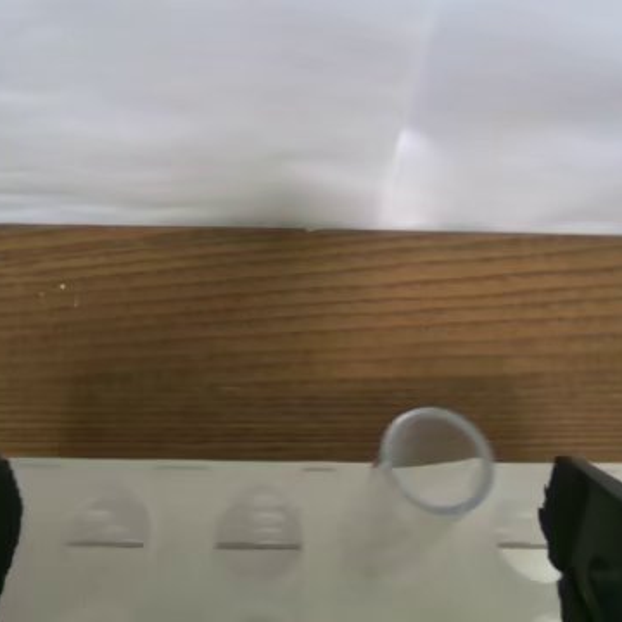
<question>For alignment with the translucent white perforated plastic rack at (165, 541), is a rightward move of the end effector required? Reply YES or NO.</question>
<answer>NO</answer>
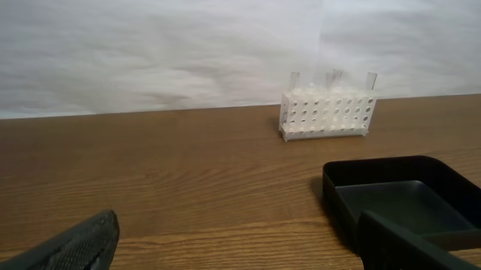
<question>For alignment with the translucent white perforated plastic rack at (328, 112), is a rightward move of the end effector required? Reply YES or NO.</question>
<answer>YES</answer>
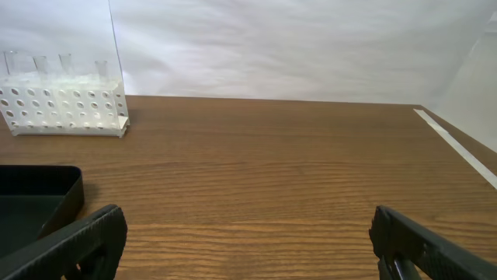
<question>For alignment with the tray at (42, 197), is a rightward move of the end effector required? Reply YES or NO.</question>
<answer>NO</answer>
